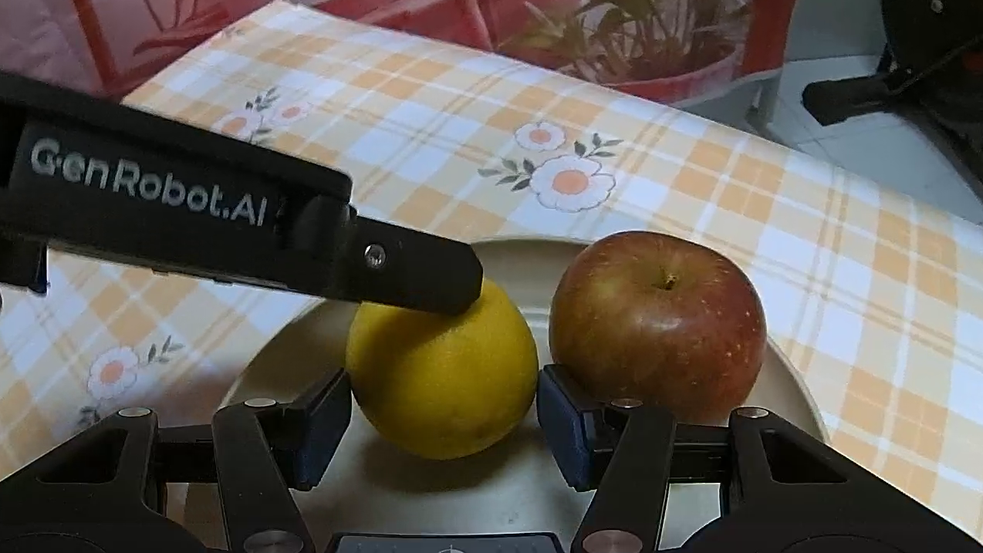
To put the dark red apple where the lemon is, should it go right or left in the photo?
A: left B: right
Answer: A
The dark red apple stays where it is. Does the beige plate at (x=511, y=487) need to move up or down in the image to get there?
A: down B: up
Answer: B
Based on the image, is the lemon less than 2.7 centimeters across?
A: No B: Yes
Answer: A
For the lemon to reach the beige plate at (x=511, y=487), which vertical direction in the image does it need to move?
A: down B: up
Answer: A
